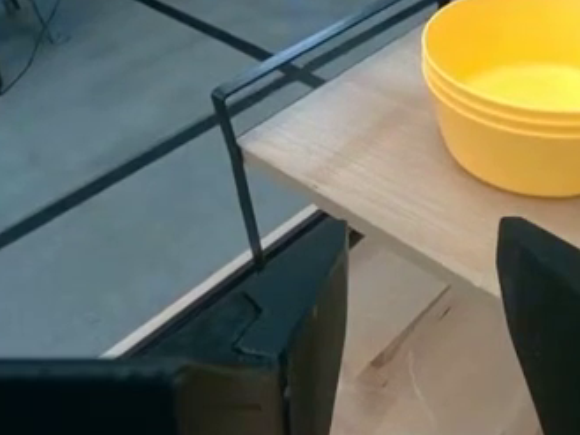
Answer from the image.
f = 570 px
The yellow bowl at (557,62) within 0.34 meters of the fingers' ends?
yes
